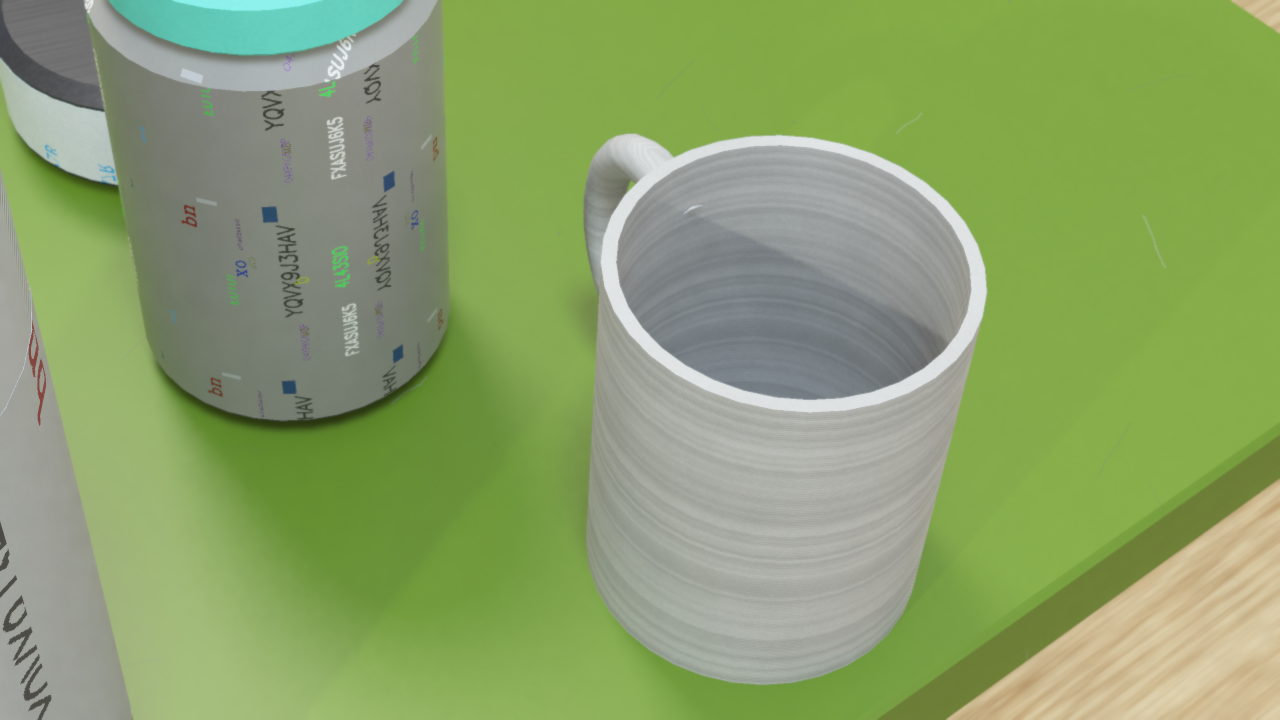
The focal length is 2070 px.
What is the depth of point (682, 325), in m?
0.47
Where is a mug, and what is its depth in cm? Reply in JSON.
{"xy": [750, 481], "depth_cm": 40.5}
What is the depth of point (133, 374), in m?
0.51
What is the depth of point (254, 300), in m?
0.46
